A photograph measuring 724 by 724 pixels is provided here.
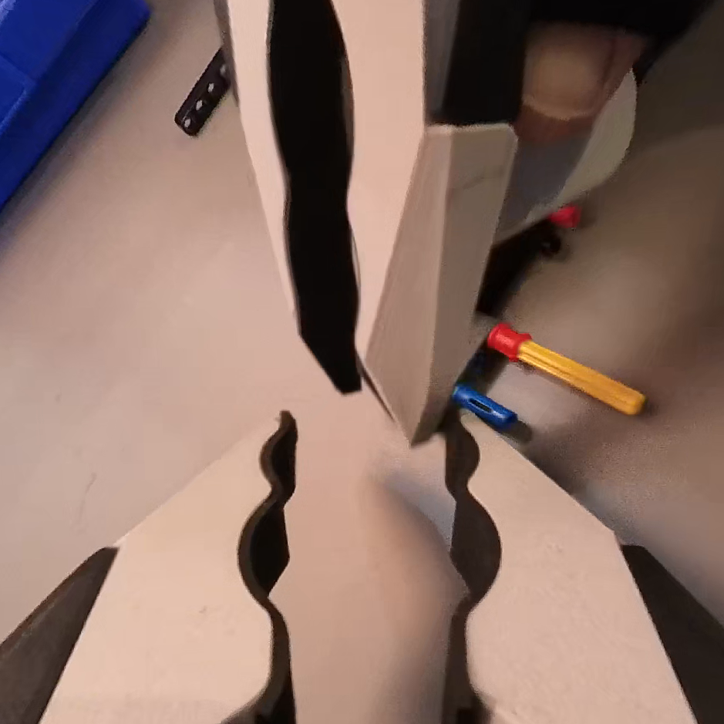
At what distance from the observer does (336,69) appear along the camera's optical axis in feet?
0.442

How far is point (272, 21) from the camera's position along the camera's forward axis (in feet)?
0.411

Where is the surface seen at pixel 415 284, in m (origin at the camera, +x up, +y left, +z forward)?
(0.011, -0.009, 0.106)

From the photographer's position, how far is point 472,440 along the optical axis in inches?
4.66

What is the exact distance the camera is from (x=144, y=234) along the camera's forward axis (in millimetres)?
267

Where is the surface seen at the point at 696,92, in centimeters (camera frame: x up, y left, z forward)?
(5.8, -7.6, 15.4)

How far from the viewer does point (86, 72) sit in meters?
0.328

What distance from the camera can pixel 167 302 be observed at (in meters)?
0.242

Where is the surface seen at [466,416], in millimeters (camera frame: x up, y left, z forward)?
(-13, -22, 127)

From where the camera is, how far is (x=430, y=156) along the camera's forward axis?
0.304 feet

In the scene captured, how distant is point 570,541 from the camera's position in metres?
0.090

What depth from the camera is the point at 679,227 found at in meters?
0.142
